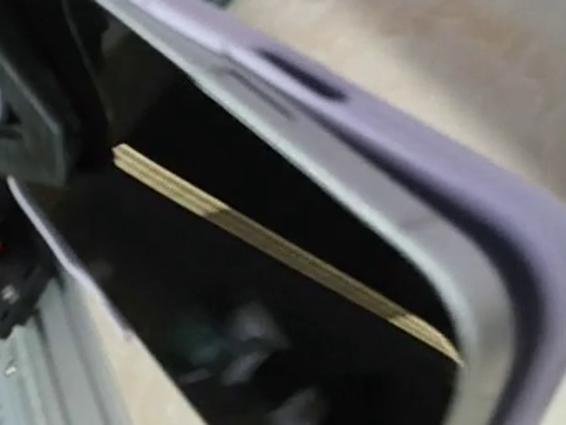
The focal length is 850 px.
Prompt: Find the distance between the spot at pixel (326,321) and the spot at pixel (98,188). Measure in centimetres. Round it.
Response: About 7 cm

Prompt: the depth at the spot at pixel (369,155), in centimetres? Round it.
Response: About 11 cm

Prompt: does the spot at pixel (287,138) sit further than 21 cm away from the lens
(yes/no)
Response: No

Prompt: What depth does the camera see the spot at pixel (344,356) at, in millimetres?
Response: About 112 mm

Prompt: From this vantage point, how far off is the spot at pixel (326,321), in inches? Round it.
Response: About 4 in

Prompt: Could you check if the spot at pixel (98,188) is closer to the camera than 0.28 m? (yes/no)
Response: Yes

